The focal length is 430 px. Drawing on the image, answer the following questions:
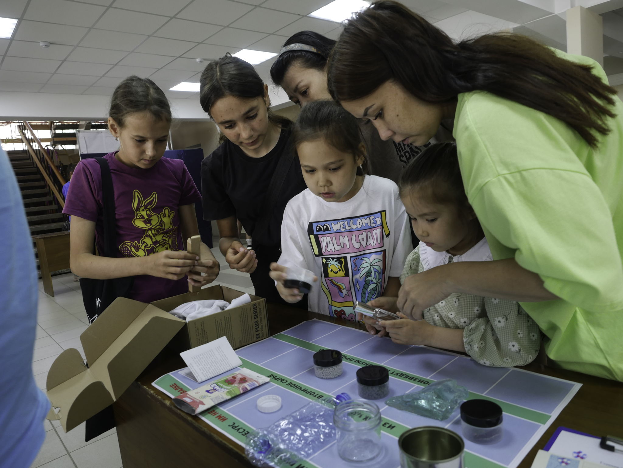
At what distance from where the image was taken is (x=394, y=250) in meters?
1.55

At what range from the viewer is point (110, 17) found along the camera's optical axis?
5004mm

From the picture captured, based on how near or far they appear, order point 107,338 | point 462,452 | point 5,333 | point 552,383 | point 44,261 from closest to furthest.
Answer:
point 5,333
point 462,452
point 552,383
point 107,338
point 44,261

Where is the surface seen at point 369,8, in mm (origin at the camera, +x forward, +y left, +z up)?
(901, -121, 472)

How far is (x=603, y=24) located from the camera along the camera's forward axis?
21.5ft

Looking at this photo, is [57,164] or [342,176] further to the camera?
[57,164]

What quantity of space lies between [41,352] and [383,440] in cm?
391

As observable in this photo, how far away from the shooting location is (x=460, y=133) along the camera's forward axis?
748 mm

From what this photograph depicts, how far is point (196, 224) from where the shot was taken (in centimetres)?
196

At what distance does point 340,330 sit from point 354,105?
0.72 meters

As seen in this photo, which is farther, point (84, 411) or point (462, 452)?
point (84, 411)

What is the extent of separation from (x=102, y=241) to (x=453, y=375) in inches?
53.4

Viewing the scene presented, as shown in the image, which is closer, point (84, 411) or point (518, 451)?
point (518, 451)

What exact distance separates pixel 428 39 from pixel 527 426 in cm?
75

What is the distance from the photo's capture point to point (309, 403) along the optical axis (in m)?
0.94

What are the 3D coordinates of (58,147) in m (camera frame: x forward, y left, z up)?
(11.29, 6.65, 2.26)

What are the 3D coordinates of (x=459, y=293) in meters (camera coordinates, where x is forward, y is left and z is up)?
(1.13, -0.39, -0.16)

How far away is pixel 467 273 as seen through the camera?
822 mm

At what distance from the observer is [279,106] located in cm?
927

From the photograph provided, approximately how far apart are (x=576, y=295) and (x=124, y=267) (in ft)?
4.49

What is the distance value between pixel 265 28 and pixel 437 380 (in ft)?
19.1

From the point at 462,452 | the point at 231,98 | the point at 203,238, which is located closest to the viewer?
the point at 462,452

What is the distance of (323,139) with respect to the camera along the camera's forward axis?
4.67 feet
